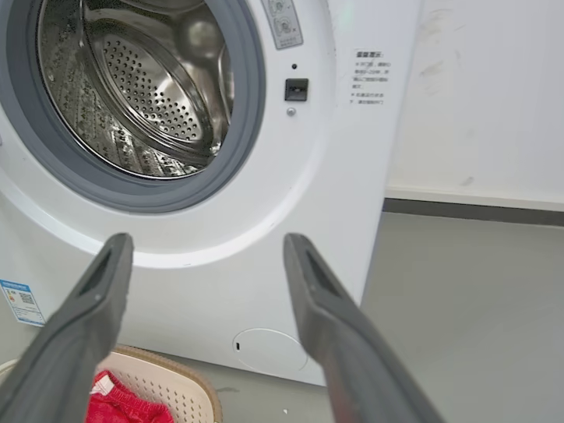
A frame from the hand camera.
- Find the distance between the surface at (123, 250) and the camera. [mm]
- It's roughly 97 millimetres from the lens.
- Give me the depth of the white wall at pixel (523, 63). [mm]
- 913 millimetres, roughly.
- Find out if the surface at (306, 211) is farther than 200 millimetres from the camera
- Yes
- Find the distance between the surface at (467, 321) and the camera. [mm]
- The depth is 811 millimetres.
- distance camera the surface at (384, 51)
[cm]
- 36 centimetres.
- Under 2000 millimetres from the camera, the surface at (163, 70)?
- Yes
